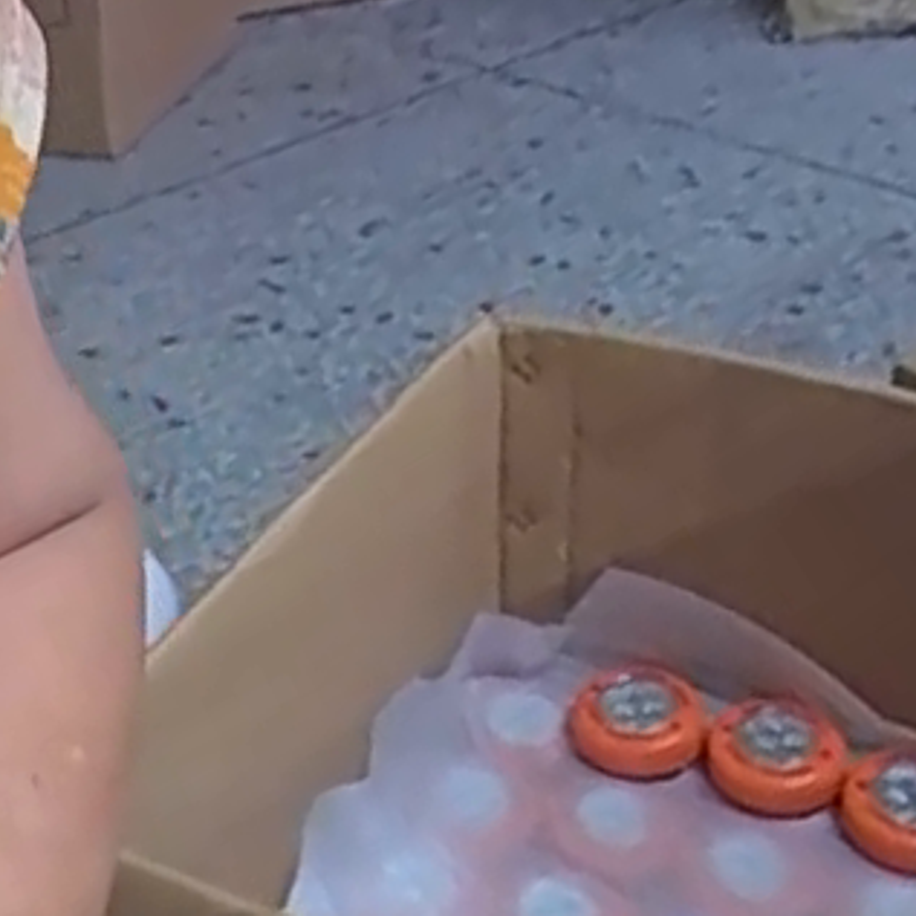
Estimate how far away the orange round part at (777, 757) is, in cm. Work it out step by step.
Opposite edges: (704, 757), (851, 757)
Real size ≈ 7.6 cm
Apparent size = 851 - 704 = 147 px
Focal length ≈ 1710 px
Distance = focal length · real size / apparent size = 1710 · 7.6 / 147 = 88.4 cm
